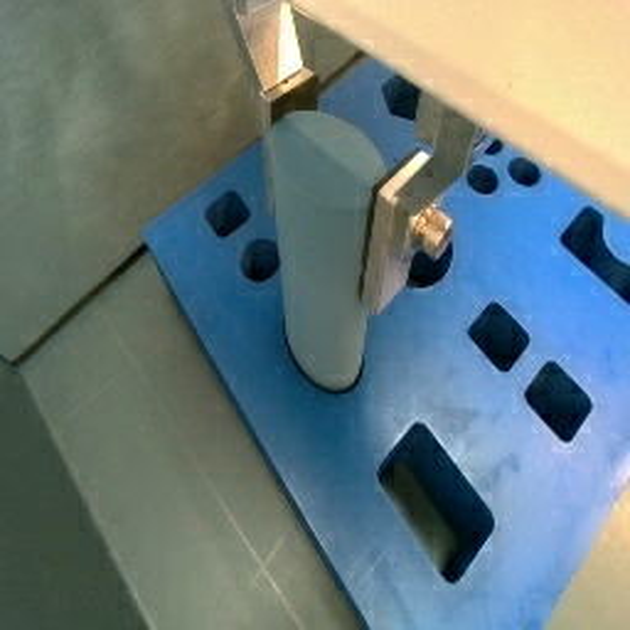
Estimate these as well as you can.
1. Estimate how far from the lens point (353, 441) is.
0.169 m
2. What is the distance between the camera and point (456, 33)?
0.067 m
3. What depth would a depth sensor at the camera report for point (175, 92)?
0.280 m
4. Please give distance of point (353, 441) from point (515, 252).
0.118 m
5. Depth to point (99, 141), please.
0.258 m
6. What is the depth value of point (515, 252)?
0.204 m
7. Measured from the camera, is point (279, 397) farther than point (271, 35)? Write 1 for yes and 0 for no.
1
